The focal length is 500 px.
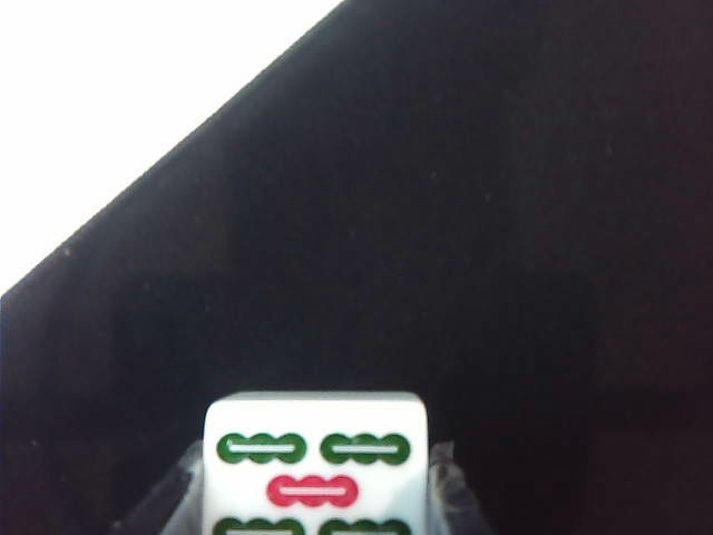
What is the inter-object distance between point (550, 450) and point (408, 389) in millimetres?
39

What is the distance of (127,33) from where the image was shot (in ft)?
0.40

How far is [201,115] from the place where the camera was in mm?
124

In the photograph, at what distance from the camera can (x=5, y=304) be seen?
12.3cm

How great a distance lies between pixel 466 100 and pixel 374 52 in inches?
0.98

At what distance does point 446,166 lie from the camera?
0.12 m

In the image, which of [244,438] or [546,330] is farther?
[546,330]

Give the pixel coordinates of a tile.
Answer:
[313, 468]

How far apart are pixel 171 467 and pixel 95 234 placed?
6.0 cm

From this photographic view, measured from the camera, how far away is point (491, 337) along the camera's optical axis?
0.12m

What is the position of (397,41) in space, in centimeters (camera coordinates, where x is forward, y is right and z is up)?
(12.3, 0.8, 5.5)

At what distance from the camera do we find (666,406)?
0.417ft

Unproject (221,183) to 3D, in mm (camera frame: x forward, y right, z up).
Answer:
(123, -35, 21)

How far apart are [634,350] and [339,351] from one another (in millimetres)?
73

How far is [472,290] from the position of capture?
125 mm

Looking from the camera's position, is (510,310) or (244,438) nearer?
(244,438)

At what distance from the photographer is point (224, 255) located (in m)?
0.12
